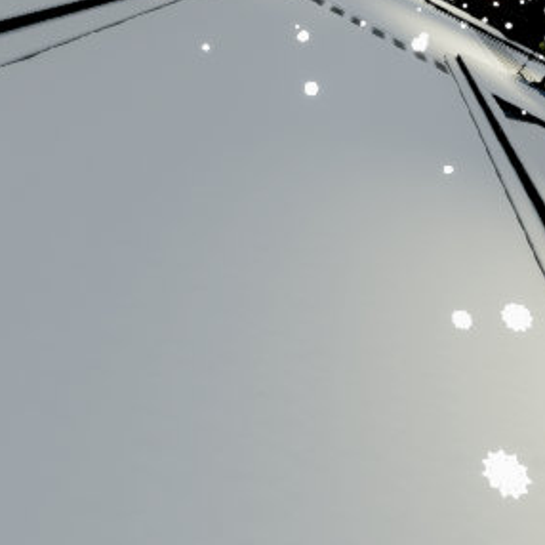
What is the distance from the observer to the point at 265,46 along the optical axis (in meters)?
10.9

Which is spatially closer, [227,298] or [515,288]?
[227,298]

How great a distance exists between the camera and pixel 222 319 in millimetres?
4507

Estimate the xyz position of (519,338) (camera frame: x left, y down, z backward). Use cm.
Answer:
(-235, 55, -683)

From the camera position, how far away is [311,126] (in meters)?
8.68

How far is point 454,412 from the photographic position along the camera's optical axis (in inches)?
207

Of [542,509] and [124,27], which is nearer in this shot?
[542,509]

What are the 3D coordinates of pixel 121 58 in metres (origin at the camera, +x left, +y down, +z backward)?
(1.88, -2.66, -7.12)

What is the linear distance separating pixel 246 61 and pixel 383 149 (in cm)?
255

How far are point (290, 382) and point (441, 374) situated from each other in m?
1.64

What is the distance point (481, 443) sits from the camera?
202 inches

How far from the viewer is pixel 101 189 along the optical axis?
15.9ft

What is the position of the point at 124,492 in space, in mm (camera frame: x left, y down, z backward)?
(741, 1042, -3177)

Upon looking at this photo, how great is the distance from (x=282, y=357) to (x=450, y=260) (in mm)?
3579

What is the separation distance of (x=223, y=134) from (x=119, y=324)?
11.9 ft

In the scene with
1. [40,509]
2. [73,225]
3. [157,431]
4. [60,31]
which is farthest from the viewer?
[60,31]

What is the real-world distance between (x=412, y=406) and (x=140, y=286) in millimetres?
2180

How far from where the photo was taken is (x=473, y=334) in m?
6.38

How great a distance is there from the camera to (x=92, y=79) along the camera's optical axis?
6.28 metres

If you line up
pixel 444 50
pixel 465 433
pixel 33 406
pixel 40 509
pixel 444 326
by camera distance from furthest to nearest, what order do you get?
pixel 444 50 > pixel 444 326 > pixel 465 433 > pixel 33 406 > pixel 40 509

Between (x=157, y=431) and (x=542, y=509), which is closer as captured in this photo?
(x=157, y=431)

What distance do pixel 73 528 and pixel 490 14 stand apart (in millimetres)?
44925

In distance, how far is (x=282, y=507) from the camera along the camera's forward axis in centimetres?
366
